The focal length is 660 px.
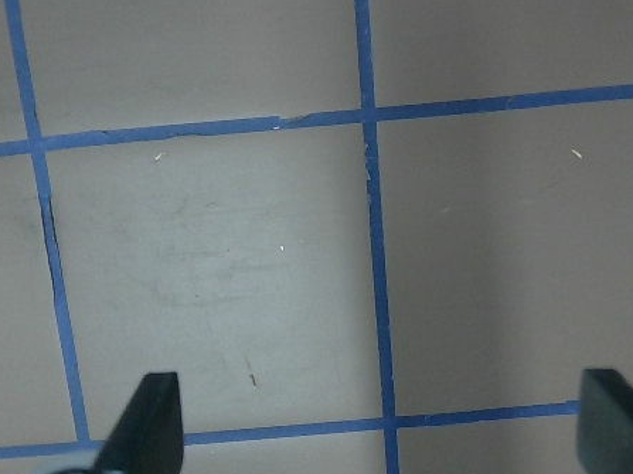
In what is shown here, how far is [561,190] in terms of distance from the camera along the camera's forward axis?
48.0 centimetres

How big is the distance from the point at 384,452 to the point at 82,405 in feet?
0.785

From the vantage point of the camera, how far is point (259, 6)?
1.499 feet

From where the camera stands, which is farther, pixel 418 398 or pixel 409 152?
pixel 418 398

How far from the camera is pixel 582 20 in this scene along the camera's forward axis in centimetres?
45.4

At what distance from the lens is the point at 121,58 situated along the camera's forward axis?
467mm

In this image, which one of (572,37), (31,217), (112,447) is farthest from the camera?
(31,217)

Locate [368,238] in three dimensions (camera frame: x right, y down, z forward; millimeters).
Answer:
(39, 1, 491)

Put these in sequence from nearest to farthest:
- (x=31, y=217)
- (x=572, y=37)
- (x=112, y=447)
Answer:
(x=112, y=447), (x=572, y=37), (x=31, y=217)

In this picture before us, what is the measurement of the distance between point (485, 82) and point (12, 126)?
0.339m

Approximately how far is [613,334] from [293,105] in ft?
0.978

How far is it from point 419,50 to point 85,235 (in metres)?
0.278

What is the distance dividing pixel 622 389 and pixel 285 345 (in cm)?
39.3

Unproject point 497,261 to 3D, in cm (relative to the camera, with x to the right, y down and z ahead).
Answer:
(13.5, 1.8, 49.2)

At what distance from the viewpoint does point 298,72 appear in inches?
18.35

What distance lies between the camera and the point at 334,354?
0.511 meters

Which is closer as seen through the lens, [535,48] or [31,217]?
[535,48]

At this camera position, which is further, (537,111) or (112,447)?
(537,111)

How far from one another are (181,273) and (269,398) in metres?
0.119

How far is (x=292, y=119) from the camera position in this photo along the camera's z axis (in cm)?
47.3

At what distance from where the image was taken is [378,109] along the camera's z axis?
47.0 cm

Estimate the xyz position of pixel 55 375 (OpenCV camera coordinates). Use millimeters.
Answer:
(-201, 107, 519)

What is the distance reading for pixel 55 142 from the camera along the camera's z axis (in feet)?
1.576
